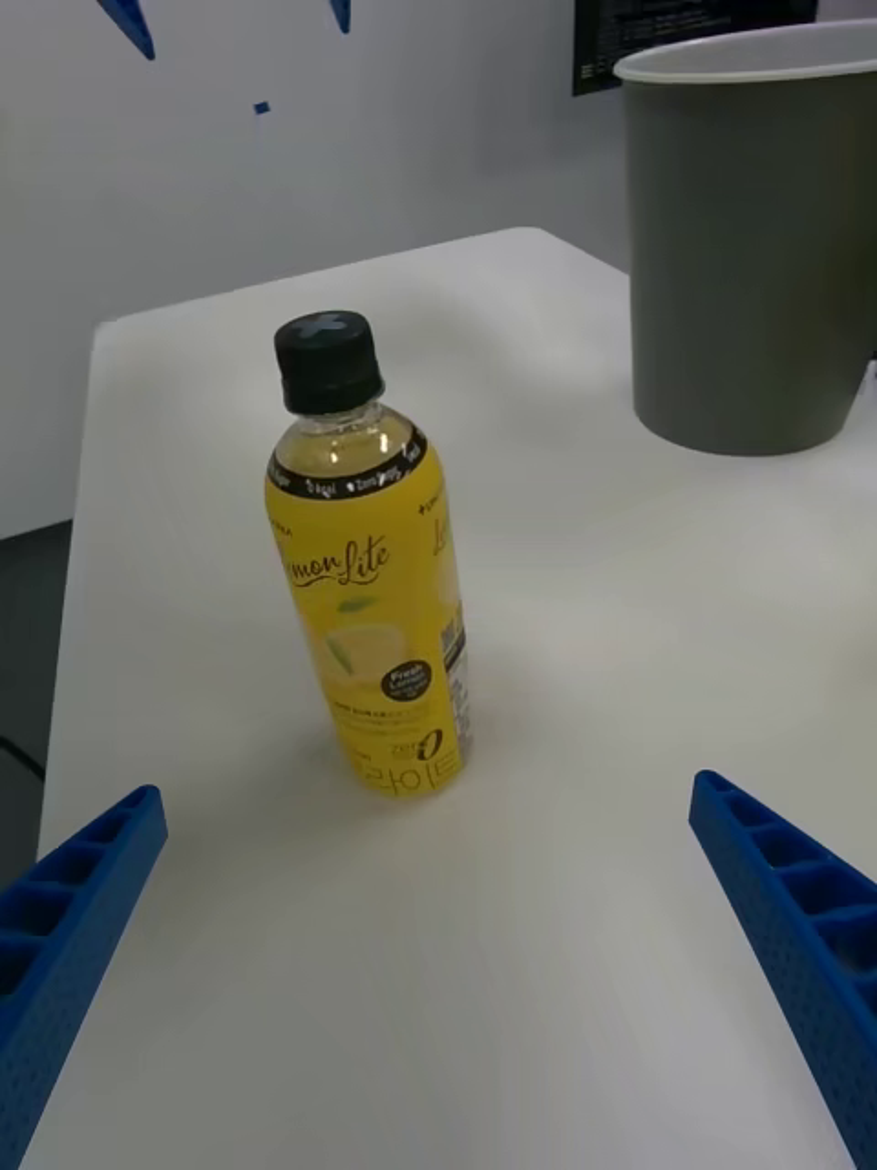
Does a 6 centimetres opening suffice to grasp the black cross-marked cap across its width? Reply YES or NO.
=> YES
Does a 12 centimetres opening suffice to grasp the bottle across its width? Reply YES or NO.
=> YES
